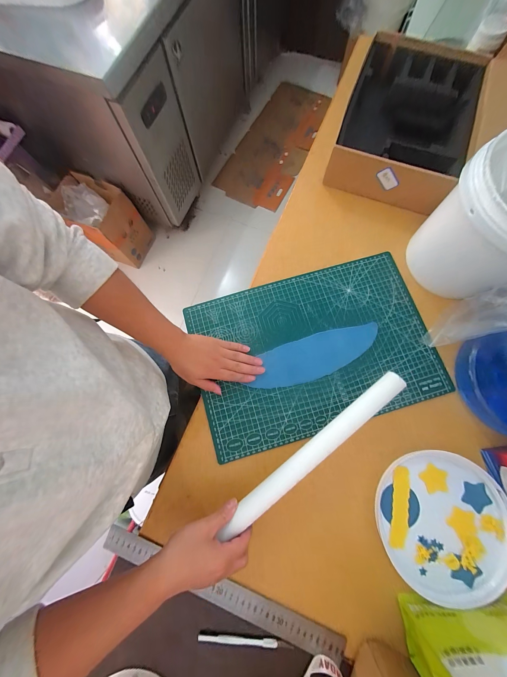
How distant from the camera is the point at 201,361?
39.0cm

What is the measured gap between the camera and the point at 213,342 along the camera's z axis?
1.346 ft

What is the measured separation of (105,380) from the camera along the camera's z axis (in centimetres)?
23.4

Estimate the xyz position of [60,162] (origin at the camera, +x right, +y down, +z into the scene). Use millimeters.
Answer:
(-839, -763, 1003)

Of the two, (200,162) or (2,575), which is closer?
(2,575)

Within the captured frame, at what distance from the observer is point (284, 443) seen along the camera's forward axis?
0.404 meters

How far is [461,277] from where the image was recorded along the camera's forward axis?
0.419 metres

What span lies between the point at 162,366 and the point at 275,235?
37.5cm

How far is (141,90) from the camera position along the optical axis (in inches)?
29.41

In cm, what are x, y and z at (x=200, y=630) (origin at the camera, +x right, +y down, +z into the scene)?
(-8.1, 44.4, 35.1)

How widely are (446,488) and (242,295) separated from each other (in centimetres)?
48.4

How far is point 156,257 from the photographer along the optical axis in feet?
4.558

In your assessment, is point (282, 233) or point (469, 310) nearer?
point (469, 310)

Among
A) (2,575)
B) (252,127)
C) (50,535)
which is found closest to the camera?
(2,575)

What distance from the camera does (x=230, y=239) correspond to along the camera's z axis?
1.425 m

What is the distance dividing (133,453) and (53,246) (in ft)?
0.822

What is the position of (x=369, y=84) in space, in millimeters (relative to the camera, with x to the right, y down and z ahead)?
(265, -578, 526)

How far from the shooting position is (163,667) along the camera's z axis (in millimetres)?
342

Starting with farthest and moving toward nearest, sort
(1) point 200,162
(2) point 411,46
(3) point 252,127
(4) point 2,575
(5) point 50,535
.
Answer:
(3) point 252,127
(1) point 200,162
(2) point 411,46
(5) point 50,535
(4) point 2,575

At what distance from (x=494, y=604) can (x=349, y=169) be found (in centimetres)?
75.1

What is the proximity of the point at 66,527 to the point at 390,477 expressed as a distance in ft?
1.447

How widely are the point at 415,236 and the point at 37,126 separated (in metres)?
1.336

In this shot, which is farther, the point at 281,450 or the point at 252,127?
the point at 252,127
